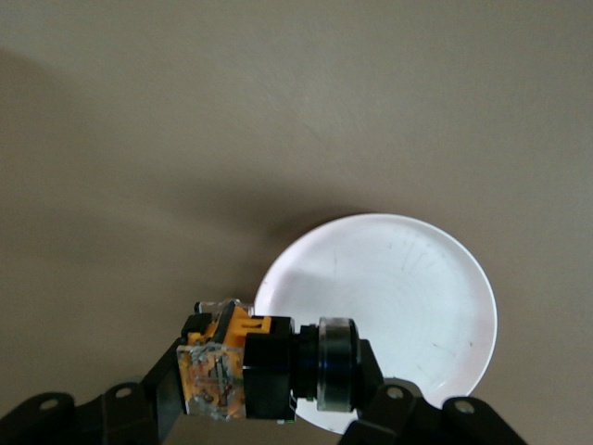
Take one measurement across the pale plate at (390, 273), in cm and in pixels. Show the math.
Physical span ≈ 17.4 cm
Opposite edges: (294, 243), (493, 346)
Span in the image = √((493 - 294)² + (346 - 243)²) = 224 px
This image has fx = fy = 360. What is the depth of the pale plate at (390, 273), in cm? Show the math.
Depth = focal length · physical span / span in the image = 360 · 17.4 / 224 = 28.0 cm
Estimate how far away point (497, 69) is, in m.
0.250
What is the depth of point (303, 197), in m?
0.272
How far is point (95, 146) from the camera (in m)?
0.269
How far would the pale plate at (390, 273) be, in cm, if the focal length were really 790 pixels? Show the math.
Depth = focal length · physical span / span in the image = 790 · 17.4 / 224 = 61.4 cm
